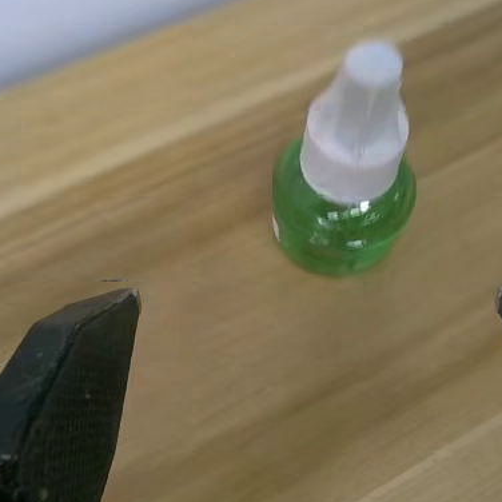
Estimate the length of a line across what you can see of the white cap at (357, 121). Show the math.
Actual span ~ 2.5 cm
Endpoints: (309, 111), (408, 132)
Span in the image = sqrt((408 - 309)**2 + (132 - 111)**2) = 101 px
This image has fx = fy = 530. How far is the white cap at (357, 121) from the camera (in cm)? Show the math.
Distance from the camera = focal length * actual span / span in the image = 530 * 2.5 / 101 = 13.1 cm
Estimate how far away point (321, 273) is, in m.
0.174
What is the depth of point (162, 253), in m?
0.183
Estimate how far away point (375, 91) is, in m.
0.111
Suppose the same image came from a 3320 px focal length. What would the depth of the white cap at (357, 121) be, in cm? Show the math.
Distance from the camera = focal length * actual span / span in the image = 3320 * 2.5 / 101 = 82.2 cm
